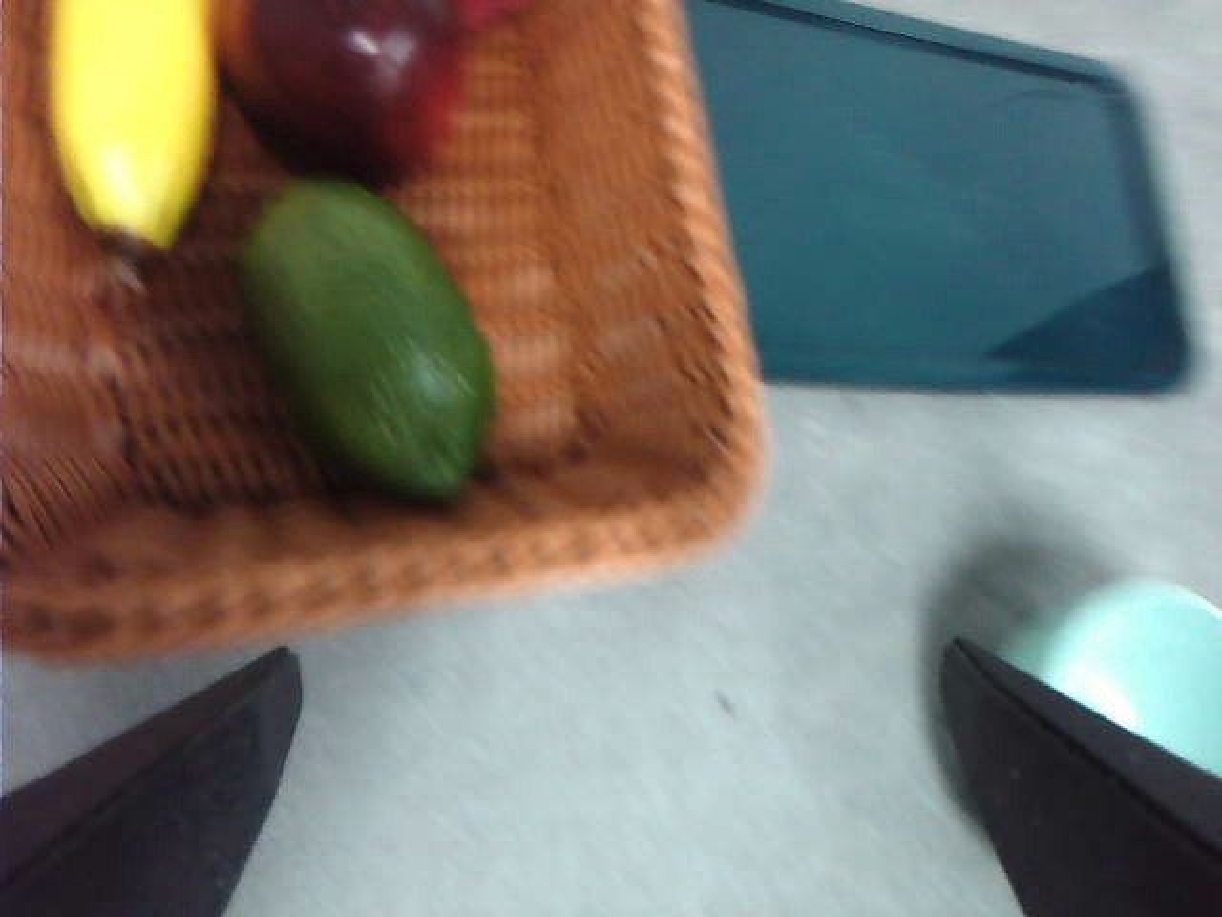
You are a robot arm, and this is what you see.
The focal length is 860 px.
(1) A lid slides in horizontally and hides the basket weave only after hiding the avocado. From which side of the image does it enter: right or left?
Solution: right
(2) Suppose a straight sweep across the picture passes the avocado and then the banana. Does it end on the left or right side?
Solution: left
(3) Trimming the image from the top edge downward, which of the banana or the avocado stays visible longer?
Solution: the avocado
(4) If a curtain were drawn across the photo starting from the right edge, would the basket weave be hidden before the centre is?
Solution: no
